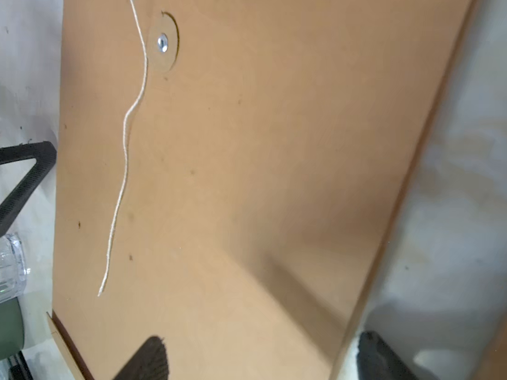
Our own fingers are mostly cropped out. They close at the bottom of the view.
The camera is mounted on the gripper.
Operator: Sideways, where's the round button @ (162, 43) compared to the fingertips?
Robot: That's 47 mm to the left.
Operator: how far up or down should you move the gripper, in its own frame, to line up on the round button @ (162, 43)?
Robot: That's 75 mm up, gripper frame.
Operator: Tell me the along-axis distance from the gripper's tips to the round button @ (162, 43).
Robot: The round button @ (162, 43): 90 mm.
